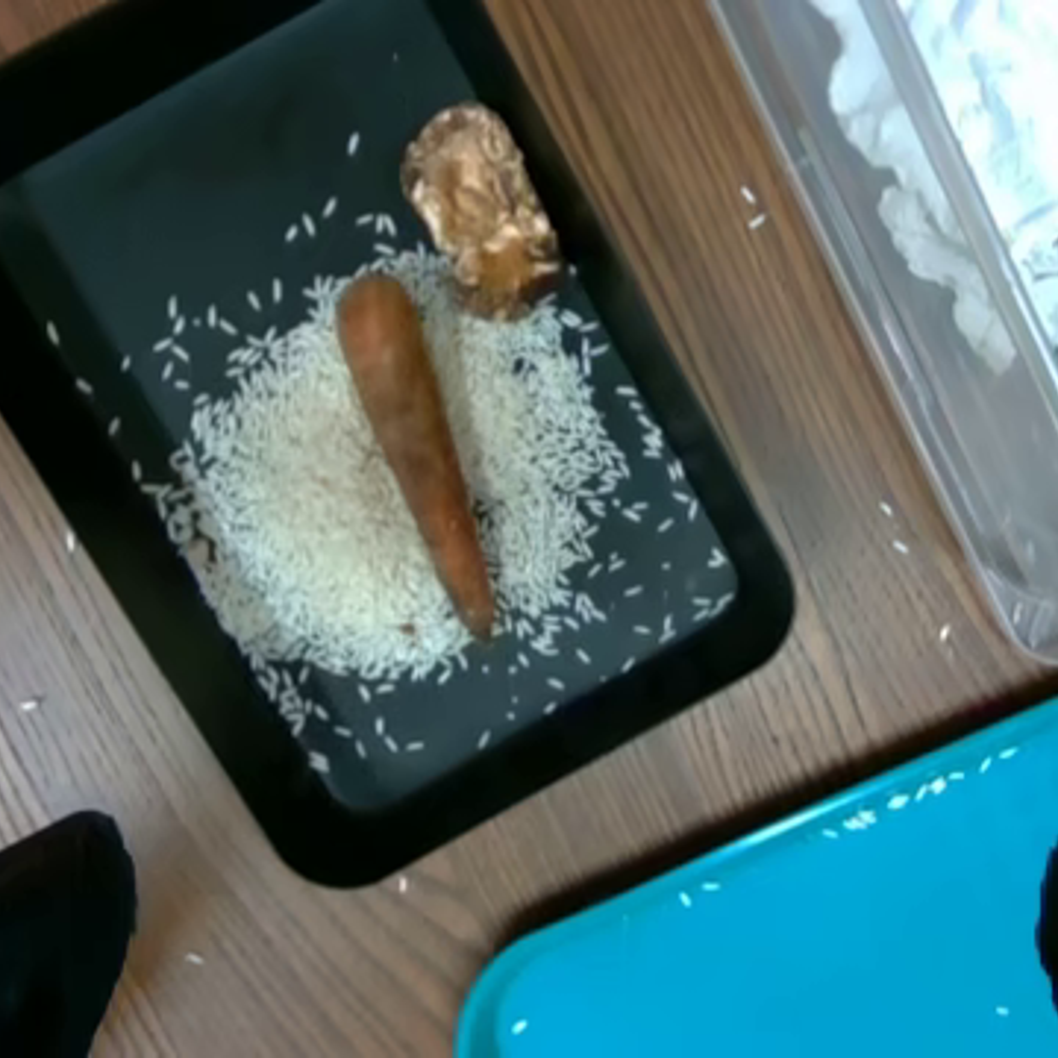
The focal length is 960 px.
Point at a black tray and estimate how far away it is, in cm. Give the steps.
Position in the image: (101, 180)
Endpoints: (79, 533), (606, 240)
Apparent span = √((606 − 79)² + (533 − 240)²) = 603 px
Actual span ≈ 20.0 cm
Distance from the camera = focal length × actual span ÷ apparent span = 960 × 20.0 ÷ 603 = 31.8 cm
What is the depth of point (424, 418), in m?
0.30
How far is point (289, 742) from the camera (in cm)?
33.5
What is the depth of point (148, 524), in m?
0.32
